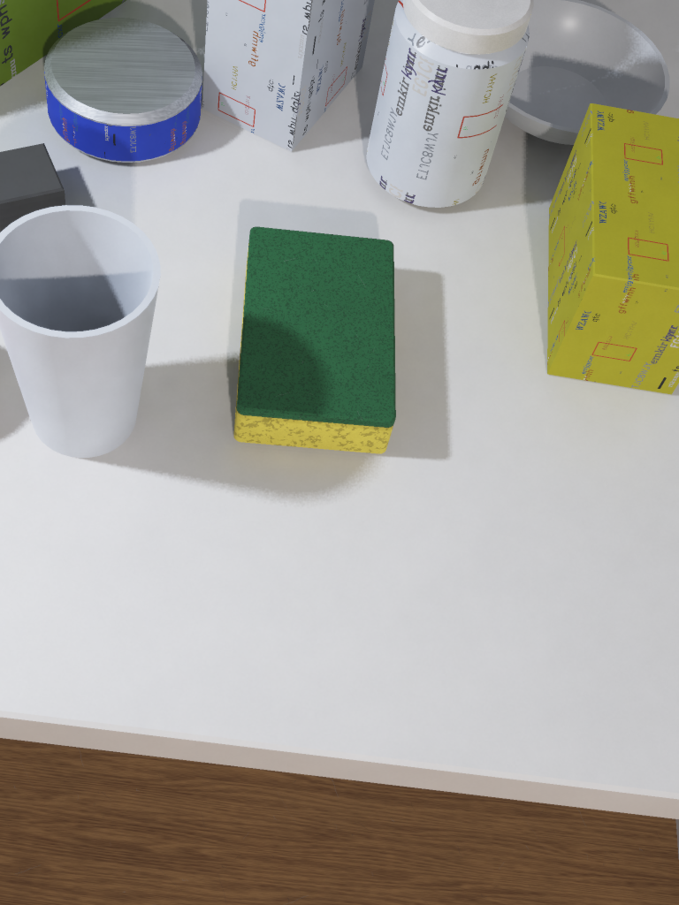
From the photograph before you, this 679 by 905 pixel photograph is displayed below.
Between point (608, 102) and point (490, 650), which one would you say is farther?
point (608, 102)

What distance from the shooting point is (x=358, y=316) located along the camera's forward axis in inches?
23.47

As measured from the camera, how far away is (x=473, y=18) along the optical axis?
23.04 inches

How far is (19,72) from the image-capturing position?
2.284 ft

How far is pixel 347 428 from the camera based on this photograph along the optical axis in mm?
570

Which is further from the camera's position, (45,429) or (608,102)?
(608,102)

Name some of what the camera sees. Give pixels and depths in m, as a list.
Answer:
- sponge [317, 342]: 0.584 m
- can [123, 89]: 0.652 m

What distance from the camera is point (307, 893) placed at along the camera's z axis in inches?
43.58

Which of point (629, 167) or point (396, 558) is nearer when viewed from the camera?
point (396, 558)

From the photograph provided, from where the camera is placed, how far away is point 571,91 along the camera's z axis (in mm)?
747

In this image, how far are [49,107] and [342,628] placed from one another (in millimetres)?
336

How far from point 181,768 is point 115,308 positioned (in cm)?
70.6

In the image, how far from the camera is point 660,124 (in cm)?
62.7

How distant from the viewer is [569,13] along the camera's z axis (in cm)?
75.0

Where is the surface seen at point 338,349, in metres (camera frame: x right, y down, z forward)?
(-0.001, -0.049, 0.584)

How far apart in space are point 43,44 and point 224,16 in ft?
0.406

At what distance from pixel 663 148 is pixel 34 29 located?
35.2 centimetres

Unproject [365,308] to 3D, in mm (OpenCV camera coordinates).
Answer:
(13, -71, 600)
